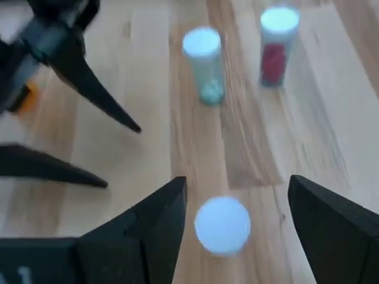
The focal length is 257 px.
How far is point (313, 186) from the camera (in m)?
0.092
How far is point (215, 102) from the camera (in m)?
0.224
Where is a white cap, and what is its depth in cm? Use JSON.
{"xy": [222, 225], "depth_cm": 12.1}
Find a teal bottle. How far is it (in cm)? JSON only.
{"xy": [204, 65], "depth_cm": 18.0}
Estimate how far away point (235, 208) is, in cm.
12.4
